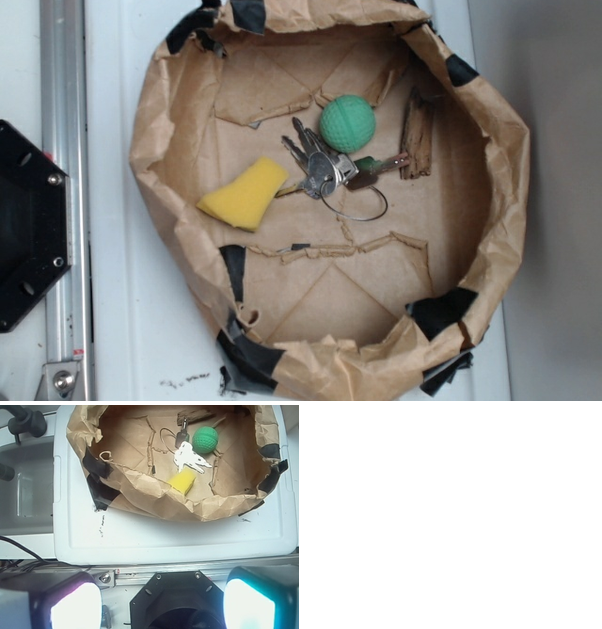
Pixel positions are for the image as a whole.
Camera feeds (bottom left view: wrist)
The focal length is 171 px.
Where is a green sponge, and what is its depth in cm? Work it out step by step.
Location: (204, 439)
Edge pixels: (192, 439), (218, 441)
Size in pixels = sqrt((218 - 192)^2 + (441 - 439)^2) = 26 px
Physical size ≈ 4.0 cm
Distance from the camera = focal length * physical size / size in pixels = 171 * 4.0 / 26 = 26.3 cm
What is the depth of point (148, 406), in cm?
28.5
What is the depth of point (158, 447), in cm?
29.3
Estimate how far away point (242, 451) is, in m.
0.28
